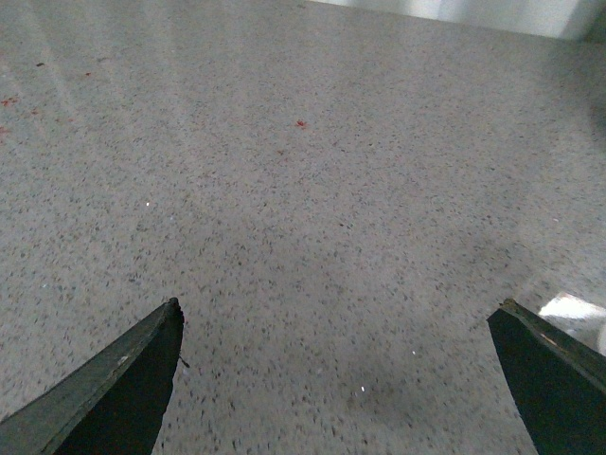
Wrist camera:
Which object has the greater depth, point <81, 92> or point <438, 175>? point <81, 92>
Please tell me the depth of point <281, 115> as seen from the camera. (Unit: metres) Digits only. 0.368
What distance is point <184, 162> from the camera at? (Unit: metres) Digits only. 0.317
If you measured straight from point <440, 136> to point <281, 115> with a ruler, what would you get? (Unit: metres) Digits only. 0.151
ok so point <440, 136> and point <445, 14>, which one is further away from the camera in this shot point <445, 14>
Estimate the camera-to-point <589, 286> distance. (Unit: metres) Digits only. 0.235
